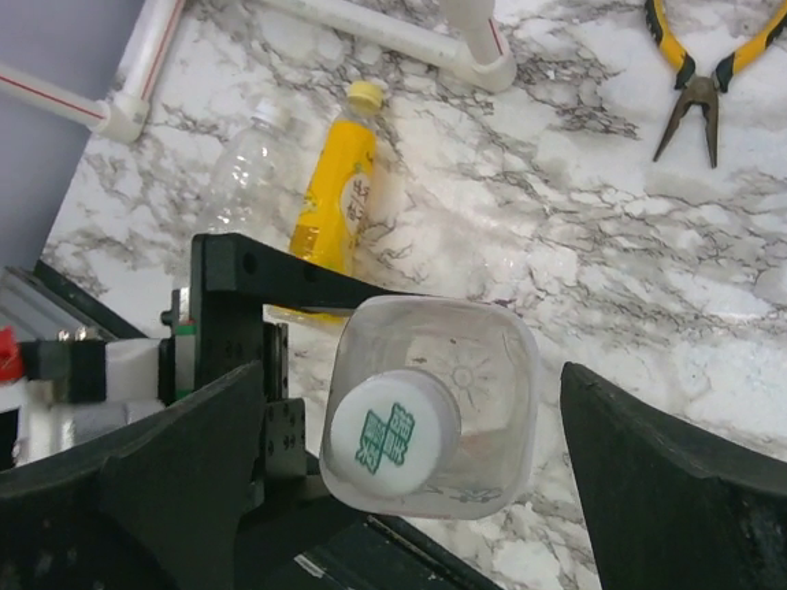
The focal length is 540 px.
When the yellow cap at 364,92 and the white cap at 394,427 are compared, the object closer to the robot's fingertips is the white cap.
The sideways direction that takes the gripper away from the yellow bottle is right.
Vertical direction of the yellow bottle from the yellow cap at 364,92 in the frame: down
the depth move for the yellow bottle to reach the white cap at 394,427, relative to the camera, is closer
